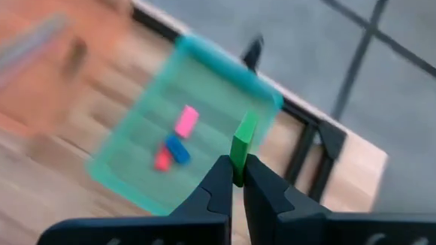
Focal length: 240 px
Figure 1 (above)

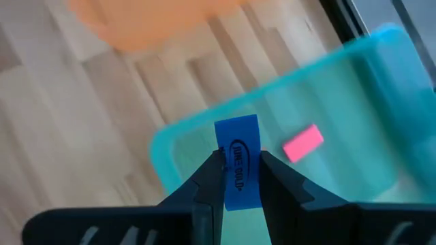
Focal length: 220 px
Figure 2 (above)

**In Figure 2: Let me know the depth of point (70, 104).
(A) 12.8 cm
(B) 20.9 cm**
B

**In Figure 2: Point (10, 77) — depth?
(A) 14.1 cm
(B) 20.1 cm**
B

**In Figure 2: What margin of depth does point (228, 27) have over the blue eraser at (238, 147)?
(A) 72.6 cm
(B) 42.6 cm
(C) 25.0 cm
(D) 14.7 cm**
D

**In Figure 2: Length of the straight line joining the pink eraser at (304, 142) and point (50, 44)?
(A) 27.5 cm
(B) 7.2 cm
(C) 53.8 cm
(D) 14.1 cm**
A

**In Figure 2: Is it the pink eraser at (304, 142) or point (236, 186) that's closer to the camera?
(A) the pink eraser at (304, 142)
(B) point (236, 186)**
B

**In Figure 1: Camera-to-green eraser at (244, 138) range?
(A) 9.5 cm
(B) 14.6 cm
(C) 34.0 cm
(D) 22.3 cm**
A

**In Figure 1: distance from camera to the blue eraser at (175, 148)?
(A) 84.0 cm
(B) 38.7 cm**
B

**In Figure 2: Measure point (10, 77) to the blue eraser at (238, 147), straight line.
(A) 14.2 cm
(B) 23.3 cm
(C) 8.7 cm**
B

